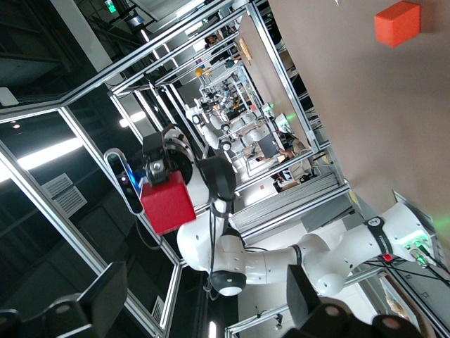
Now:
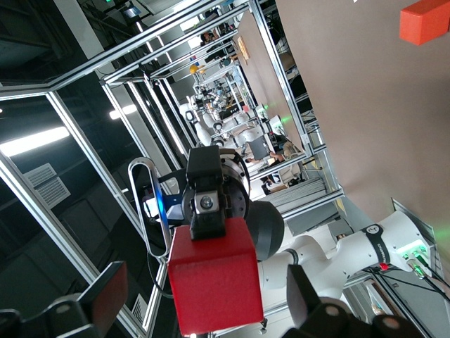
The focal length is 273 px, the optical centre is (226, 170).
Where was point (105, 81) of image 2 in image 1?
[113, 92]
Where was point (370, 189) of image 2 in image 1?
[373, 182]
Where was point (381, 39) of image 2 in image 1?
[365, 40]
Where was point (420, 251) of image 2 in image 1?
[422, 240]
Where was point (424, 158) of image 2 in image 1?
[415, 151]
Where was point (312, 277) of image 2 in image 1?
[315, 271]
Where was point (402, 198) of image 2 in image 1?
[402, 189]
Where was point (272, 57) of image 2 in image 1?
[272, 57]
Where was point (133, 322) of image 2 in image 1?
[151, 322]
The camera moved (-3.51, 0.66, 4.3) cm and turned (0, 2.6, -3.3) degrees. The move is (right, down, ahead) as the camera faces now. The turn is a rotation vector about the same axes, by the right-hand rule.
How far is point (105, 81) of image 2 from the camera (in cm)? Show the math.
Same point in image 1: (113, 92)
Lens distortion: small
Corrected for the turn = (113, 92) rotated by (0, -2.6, 3.3) degrees = (103, 84)
Shift in y = 84 - 81 = 3 px, too small to triangulate
Estimated depth ~ 197.5 cm
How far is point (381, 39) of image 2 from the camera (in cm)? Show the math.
Same point in image 1: (365, 40)
Lens distortion: small
Corrected for the turn = (365, 40) rotated by (0, -2.6, 3.3) degrees = (357, 51)
Shift in x = 357 - 381 = -24 px
Pixels from centre = 357 - 226 = 131 px
Depth = (focal length * move right - pixels from centre * move ahead) / shift = (273 * (-3.51) - 131 * 4.3) / (-24) = (-958.23 - 563.3) / (-24) = -1521.53 / (-24) = 63.4 cm
